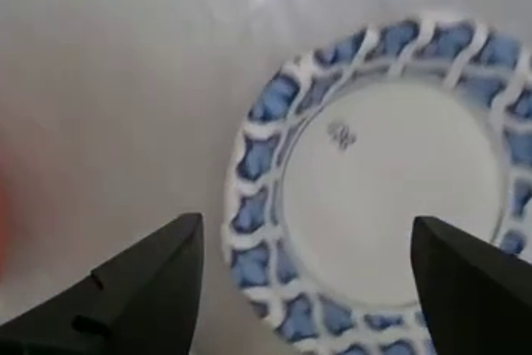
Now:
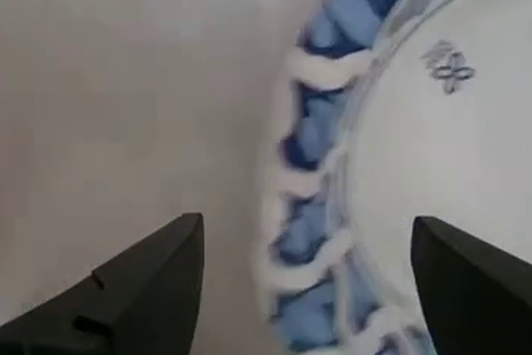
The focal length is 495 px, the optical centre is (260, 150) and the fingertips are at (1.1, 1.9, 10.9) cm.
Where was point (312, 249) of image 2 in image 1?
[253, 227]
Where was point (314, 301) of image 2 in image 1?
[254, 257]
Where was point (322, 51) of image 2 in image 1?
[257, 119]
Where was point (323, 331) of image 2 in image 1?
[259, 276]
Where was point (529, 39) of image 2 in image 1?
[388, 121]
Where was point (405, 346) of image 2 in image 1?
[313, 300]
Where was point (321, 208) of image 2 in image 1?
[260, 207]
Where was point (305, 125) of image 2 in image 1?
[248, 156]
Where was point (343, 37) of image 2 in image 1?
[266, 113]
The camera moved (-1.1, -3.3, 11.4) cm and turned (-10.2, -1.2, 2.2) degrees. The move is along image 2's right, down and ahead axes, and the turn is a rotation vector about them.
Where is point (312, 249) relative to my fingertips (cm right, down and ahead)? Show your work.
Same point in image 1: (253, 227)
Lens distortion: small
Corrected for the turn = (253, 227) rotated by (10.2, 1.2, -2.2) degrees = (265, 138)
Disparity in y = 138 − 249 = -111 px
Pixels from centre = 138 − 150 = -12 px
Depth = (focal length × move down − pixels from centre × move ahead) ÷ disparity = (495 × (-3.3) − (-12) × 11.4) ÷ (-111) = (-1633.5 − (-136.8)) ÷ (-111) = -1496.7 ÷ (-111) = 13.5 cm
Right of the camera = (x − centre x) × depth ÷ focal length = (312 − 260) × 13.5 ÷ 495 = 1.4 cm
Down from the camera = (y − centre y) × depth ÷ focal length = (249 − 150) × 13.5 ÷ 495 = 2.7 cm
From the fingertips = (right, down, depth) − fingertips = (1.4, 2.7, 13.5) − (1.1, 1.9, 10.9) = (0.3, 0.8, 2.6) cm
Between the fingers? no
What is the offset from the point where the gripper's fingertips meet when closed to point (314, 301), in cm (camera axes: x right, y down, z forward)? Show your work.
Same point in image 1: (254, 257)
Lens distortion: small
Corrected for the turn = (254, 257) rotated by (10.2, 1.2, -2.2) degrees = (267, 167)
Disparity in y = 167 − 301 = -134 px
Pixels from centre = 167 − 150 = 17 px
Depth = (focal length × move down − pixels from centre × move ahead) ÷ disparity = (495 × (-3.3) − 17 × 11.4) ÷ (-134) = (-1633.5 − 193.8) ÷ (-134) = -1827.3 ÷ (-134) = 13.6 cm
Right of the camera = (x − centre x) × depth ÷ focal length = (314 − 260) × 13.6 ÷ 495 = 1.5 cm
Down from the camera = (y − centre y) × depth ÷ focal length = (301 − 150) × 13.6 ÷ 495 = 4.1 cm
From the fingertips = (right, down, depth) − fingertips = (1.5, 4.1, 13.6) − (1.1, 1.9, 10.9) = (0.4, 2.2, 2.7) cm
Between the fingers? no
